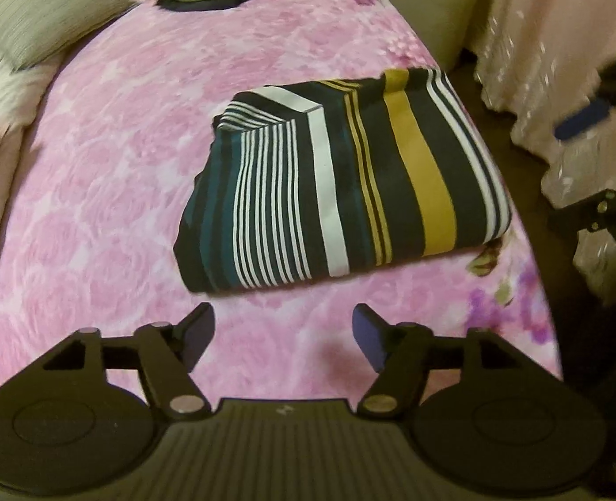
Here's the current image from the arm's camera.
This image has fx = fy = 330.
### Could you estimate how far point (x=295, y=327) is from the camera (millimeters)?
331 mm

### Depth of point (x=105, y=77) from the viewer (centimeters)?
53.3 cm

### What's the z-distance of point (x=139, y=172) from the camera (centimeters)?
42.7 cm

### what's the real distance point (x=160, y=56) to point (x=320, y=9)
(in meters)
0.329 m

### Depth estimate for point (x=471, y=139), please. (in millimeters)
287 mm

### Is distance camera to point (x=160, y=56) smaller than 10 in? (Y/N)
N

